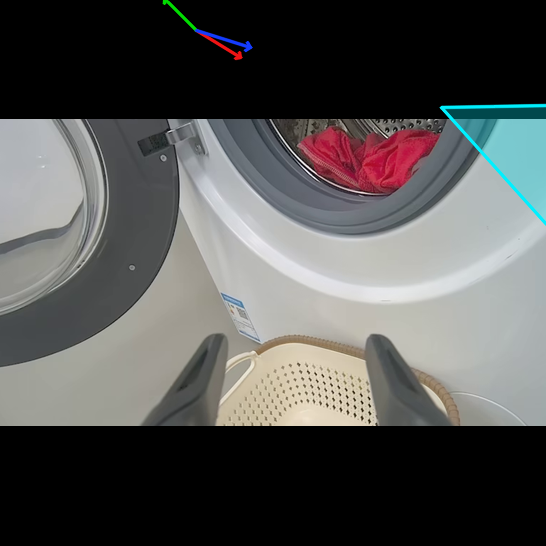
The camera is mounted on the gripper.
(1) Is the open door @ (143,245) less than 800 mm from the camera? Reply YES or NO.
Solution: YES
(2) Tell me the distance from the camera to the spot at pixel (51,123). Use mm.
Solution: 368 mm
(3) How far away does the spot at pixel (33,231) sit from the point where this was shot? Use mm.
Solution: 403 mm
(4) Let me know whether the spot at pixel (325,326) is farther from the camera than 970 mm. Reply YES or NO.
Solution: NO
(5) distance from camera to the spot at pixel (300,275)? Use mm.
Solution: 459 mm
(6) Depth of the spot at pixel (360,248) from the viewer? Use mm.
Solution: 377 mm
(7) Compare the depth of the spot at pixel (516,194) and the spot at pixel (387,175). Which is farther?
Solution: the spot at pixel (387,175)
